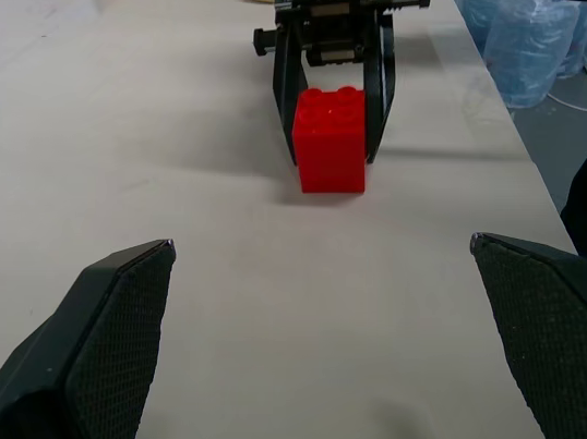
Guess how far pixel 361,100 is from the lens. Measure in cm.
Looks like 19.2 centimetres.
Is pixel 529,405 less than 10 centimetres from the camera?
yes
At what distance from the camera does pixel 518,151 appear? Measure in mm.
Around 223 millimetres.
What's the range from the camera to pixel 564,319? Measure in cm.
Close to 7.0 centimetres.
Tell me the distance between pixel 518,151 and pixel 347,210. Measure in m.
About 0.101 metres apart.
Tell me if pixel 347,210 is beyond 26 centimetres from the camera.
no
